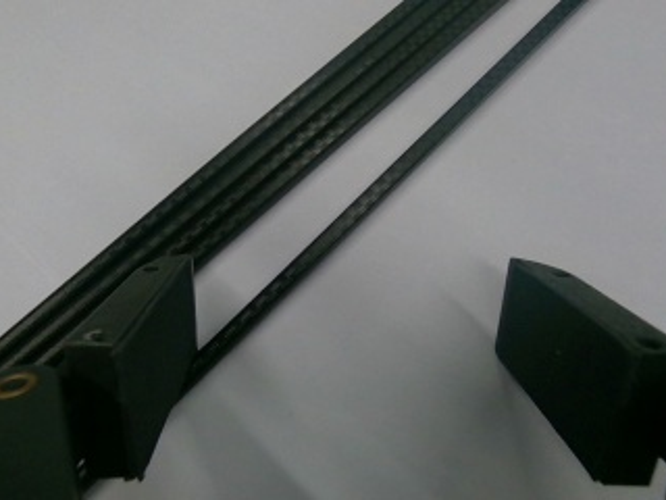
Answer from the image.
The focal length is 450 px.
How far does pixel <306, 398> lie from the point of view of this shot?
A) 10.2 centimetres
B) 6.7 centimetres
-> A)
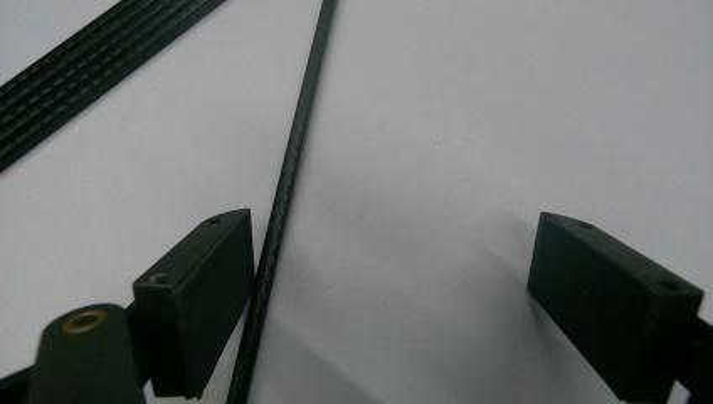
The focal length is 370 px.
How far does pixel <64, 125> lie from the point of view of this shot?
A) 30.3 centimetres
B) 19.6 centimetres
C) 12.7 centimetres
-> C)
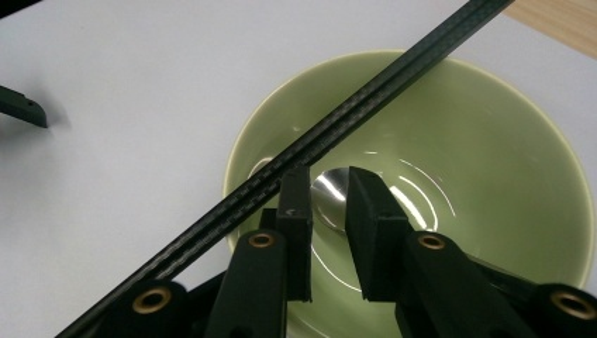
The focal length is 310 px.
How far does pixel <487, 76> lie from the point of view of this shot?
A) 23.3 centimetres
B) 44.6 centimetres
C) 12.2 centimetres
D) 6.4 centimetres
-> C)
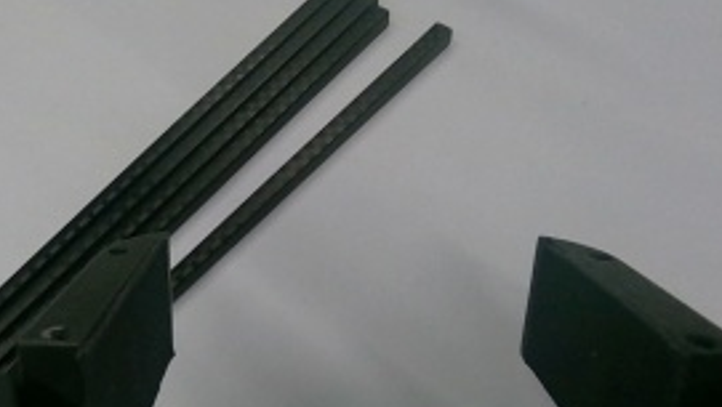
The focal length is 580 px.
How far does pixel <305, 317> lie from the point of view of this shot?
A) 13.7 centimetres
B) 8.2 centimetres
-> A)
